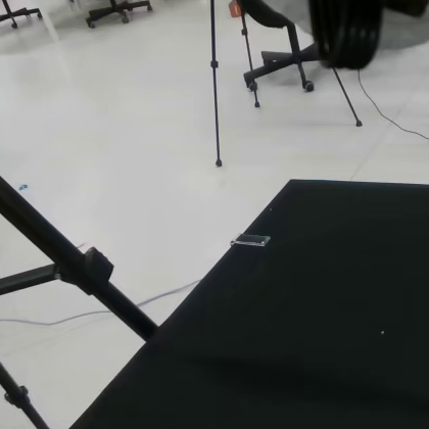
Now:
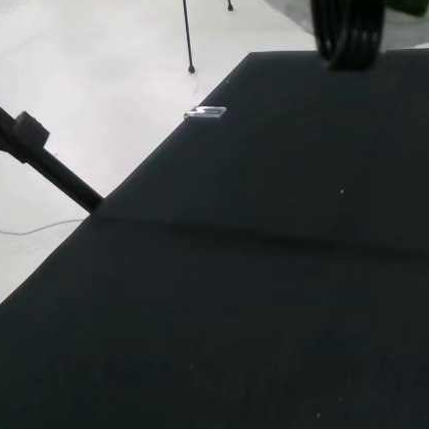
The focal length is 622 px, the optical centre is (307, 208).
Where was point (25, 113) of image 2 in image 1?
[93, 249]
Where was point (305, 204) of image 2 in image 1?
[349, 343]
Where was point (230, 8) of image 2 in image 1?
[257, 105]
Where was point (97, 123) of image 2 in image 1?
[126, 213]
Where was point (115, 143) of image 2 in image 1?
[143, 234]
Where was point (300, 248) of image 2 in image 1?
[347, 391]
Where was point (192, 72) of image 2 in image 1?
[219, 165]
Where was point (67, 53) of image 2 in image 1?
[100, 144]
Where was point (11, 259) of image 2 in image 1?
[37, 351]
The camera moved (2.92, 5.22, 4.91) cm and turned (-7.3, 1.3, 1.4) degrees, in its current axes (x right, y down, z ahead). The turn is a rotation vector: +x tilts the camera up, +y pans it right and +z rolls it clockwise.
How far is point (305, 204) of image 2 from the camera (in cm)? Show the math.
Match in image 1: (349, 343)
Lens distortion: small
Corrected for the turn = (349, 343) rotated by (7.3, -1.3, -1.4) degrees = (336, 261)
Disparity in y = 261 − 204 = 57 px
Pixels from centre = 261 − 208 = 53 px
Depth = (focal length × move down − pixels from centre × move ahead) / disparity = (622 × 5.22 − 53 × 4.91) / 57 = (3246.84 − 260.23) / 57 = 2986.61 / 57 = 52.4 cm
